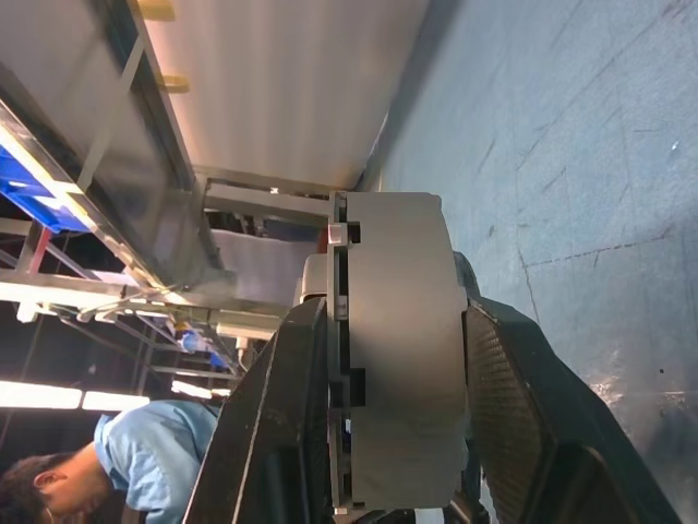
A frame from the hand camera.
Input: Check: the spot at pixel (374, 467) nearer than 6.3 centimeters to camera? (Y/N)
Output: N
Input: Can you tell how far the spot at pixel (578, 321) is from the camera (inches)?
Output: about 7.7 inches
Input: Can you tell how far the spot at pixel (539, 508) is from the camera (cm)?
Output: about 6.4 centimeters
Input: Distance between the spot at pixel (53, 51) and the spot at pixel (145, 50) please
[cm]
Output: about 20.5 centimeters
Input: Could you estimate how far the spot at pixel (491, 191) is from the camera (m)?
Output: about 0.305 meters
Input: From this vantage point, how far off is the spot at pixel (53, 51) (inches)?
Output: about 16.4 inches
